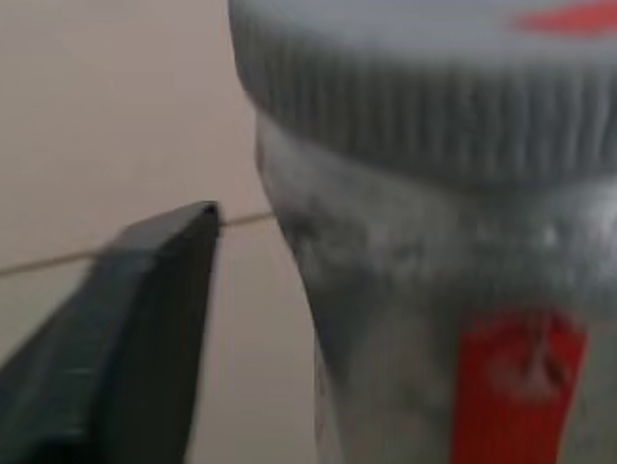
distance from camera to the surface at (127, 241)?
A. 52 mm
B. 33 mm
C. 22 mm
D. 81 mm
D
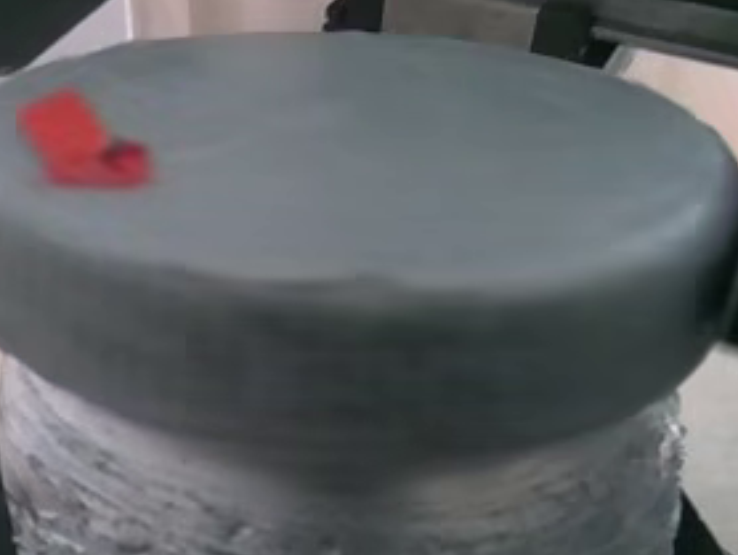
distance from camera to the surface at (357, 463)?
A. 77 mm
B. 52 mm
B
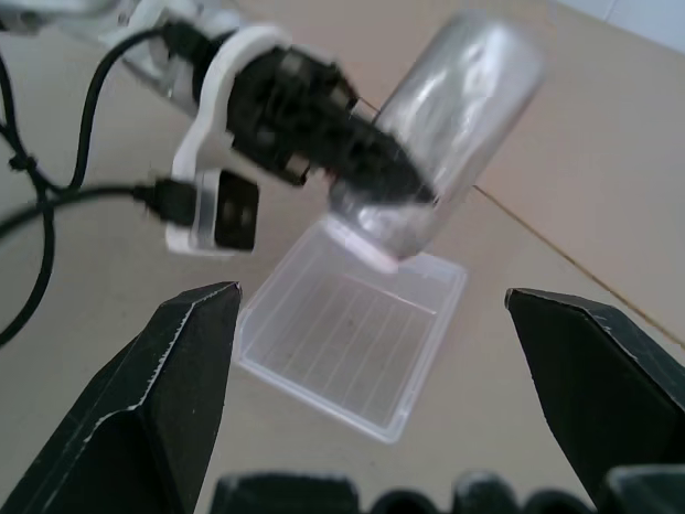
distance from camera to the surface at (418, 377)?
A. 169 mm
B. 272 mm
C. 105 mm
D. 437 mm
B
